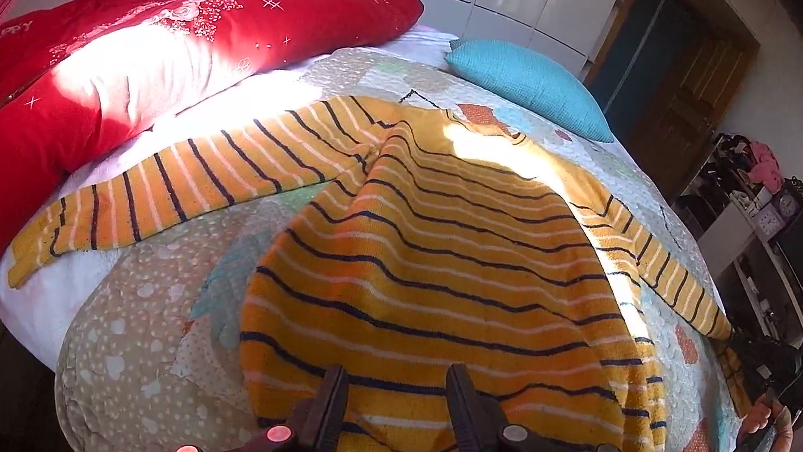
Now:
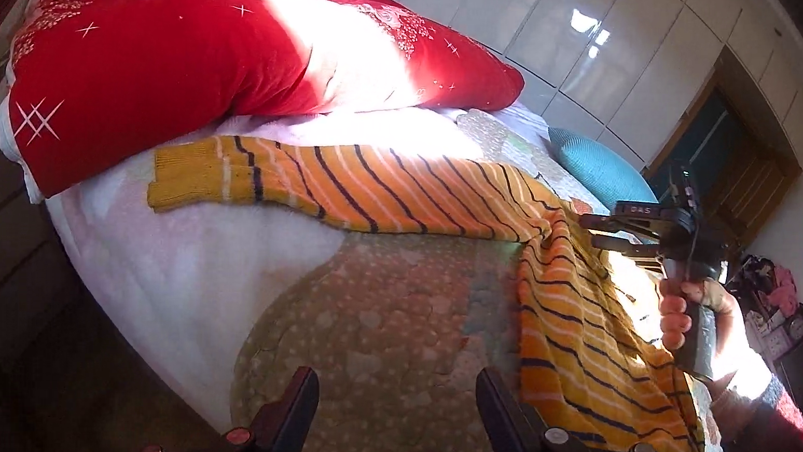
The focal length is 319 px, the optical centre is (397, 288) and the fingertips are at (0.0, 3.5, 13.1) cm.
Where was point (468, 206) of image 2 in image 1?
[260, 166]
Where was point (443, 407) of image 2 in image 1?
[169, 394]
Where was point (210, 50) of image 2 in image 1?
[18, 149]
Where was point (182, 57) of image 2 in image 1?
[1, 171]
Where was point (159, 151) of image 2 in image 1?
[17, 238]
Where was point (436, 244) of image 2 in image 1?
[199, 226]
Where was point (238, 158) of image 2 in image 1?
[54, 222]
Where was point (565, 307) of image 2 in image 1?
[352, 245]
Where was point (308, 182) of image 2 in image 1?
[101, 217]
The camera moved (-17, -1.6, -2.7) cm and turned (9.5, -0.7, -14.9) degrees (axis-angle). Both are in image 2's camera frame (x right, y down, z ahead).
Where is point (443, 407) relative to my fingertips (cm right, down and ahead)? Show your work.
In image 1: (169, 394)
Lens distortion: too large to triangulate
Depth ≈ 16.4 cm
Right of the camera ≈ 2.5 cm
Down from the camera ≈ 6.4 cm
From the fingertips = (right, down, depth) - fingertips = (2.5, 6.4, 16.4) - (0.0, 3.5, 13.1) = (2.5, 2.9, 3.3) cm
Is that point where the fingertips would close? no
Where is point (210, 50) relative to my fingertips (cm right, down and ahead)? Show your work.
In image 1: (18, 149)
Lens distortion: too large to triangulate
Depth ≈ 15.4 cm
Right of the camera ≈ -13.7 cm
Down from the camera ≈ -17.5 cm
From the fingertips = (right, down, depth) - fingertips = (-13.7, -17.5, 15.4) - (0.0, 3.5, 13.1) = (-13.7, -21.0, 2.3) cm
Is that point where the fingertips would close? no
